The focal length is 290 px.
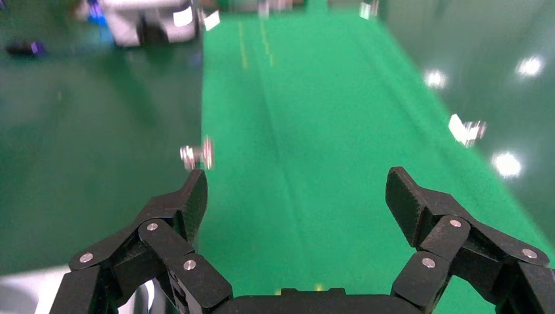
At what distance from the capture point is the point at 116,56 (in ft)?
5.35

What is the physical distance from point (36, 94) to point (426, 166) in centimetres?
182.8

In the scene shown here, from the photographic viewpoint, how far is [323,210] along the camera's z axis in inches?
19.92

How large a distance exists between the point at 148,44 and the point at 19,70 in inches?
27.78

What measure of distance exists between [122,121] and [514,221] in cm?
144.8

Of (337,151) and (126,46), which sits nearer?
(337,151)

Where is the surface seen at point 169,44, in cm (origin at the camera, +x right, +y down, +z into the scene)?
(-65.9, -69.4, 169.7)

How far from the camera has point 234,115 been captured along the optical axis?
0.65 m

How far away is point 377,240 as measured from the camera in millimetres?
469

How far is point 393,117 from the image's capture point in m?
0.63

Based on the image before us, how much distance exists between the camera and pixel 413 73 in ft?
2.35

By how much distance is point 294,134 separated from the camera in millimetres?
612

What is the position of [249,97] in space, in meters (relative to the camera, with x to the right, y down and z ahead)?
(-0.073, -0.150, 0.686)

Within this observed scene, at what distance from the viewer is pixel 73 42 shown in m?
1.72

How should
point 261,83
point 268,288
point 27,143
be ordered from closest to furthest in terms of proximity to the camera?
point 268,288, point 261,83, point 27,143

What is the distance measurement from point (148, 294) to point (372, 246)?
1.173 feet

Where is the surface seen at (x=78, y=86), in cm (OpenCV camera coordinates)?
(-105.6, -39.1, 148.9)

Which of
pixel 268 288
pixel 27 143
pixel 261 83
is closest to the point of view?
pixel 268 288

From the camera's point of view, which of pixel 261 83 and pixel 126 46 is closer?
pixel 261 83

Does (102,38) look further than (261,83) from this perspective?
Yes

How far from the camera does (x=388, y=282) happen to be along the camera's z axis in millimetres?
432

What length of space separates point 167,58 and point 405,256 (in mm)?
1602

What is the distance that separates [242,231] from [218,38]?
620 millimetres
